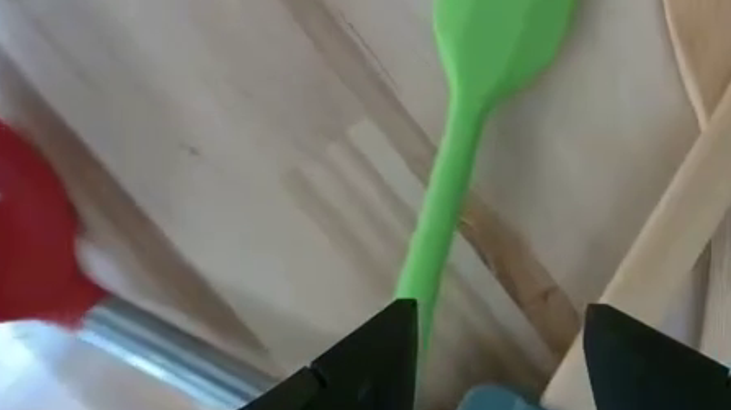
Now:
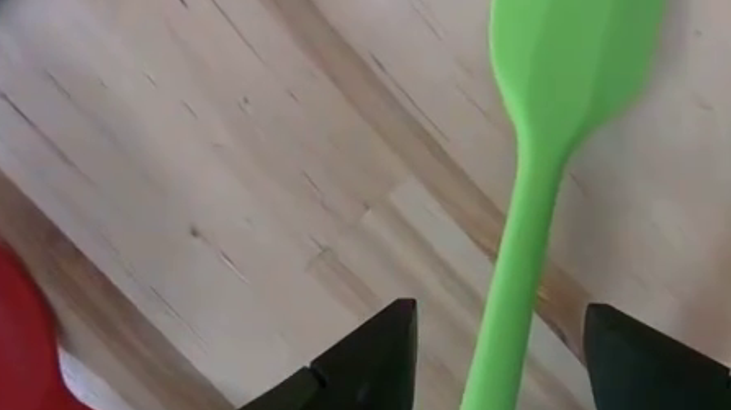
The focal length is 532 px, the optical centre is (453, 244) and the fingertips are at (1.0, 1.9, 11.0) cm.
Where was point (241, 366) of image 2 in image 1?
[226, 263]
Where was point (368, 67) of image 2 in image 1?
[335, 20]
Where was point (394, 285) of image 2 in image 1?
[348, 203]
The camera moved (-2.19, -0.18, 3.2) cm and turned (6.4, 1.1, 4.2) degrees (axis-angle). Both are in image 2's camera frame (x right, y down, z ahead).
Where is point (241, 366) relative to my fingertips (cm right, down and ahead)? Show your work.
In image 1: (226, 263)
Lens distortion: small
Corrected for the turn = (226, 263) rotated by (-6.4, -1.1, -4.2) degrees = (215, 341)
Disparity in x = 215 − 241 = -26 px
Pixels from centre = 215 − 453 = -238 px
Depth = (focal length × move right − pixels from centre × move ahead) ÷ disparity = (532 × (-2.19) − (-238) × 3.2) ÷ (-26) = (-1165.08 − (-761.6)) ÷ (-26) = -403.48 ÷ (-26) = 15.5 cm
Right of the camera = (x − centre x) × depth ÷ focal length = (241 − 453) × 15.5 ÷ 532 = -6.2 cm
Down from the camera = (y − centre y) × depth ÷ focal length = (366 − 244) × 15.5 ÷ 532 = 3.6 cm
From the fingertips = (right, down, depth) − fingertips = (-6.2, 3.6, 15.5) − (1.0, 1.9, 11.0) = (-7.2, 1.7, 4.5) cm
Would closing now pinch that exact spot? no
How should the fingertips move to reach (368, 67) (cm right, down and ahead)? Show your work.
In image 1: (335, 20)
Lens distortion: small
Corrected for the turn = (335, 20) rotated by (-6.4, -1.1, -4.2) degrees = (316, 95)
Disparity in x = 316 − 368 = -52 px
Pixels from centre = 316 − 453 = -137 px
Depth = (focal length × move right − pixels from centre × move ahead) ÷ disparity = (532 × (-2.19) − (-137) × 3.2) ÷ (-52) = (-1165.08 − (-438.4)) ÷ (-52) = -726.68 ÷ (-52) = 14.0 cm
Right of the camera = (x − centre x) × depth ÷ focal length = (368 − 453) × 14.0 ÷ 532 = -2.2 cm
Down from the camera = (y − centre y) × depth ÷ focal length = (67 − 244) × 14.0 ÷ 532 = -4.7 cm
From the fingertips = (right, down, depth) − fingertips = (-2.2, -4.7, 14.0) − (1.0, 1.9, 11.0) = (-3.2, -6.6, 3.0) cm
Would closing now pinch that exact spot? no
